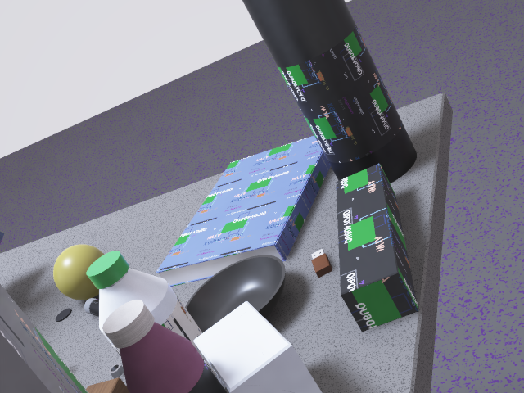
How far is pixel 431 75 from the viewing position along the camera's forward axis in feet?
10.118

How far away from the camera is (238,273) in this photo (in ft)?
2.299

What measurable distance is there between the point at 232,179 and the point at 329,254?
257 mm

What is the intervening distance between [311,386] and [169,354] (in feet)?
0.320

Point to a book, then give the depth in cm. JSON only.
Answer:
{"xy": [250, 212], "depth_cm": 79.9}

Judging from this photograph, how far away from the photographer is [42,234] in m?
3.946

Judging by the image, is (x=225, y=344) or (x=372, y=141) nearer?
(x=225, y=344)

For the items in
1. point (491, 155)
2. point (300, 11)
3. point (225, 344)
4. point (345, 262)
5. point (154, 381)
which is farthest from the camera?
point (491, 155)

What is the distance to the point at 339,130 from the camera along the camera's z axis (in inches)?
28.32

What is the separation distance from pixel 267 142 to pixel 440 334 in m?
1.841

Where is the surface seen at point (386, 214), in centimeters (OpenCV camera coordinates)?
(10.6, 1.6, 61.1)

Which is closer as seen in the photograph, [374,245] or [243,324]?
[243,324]

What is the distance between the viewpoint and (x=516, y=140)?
2284mm

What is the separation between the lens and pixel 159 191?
11.726 feet

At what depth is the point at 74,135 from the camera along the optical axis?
5736 millimetres

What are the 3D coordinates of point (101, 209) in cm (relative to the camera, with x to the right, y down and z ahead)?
(-84.9, 6.7, 380.6)

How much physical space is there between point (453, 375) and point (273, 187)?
37.16 inches

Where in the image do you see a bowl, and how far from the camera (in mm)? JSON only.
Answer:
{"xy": [238, 289], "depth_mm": 697}

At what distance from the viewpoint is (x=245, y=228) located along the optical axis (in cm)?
77.1
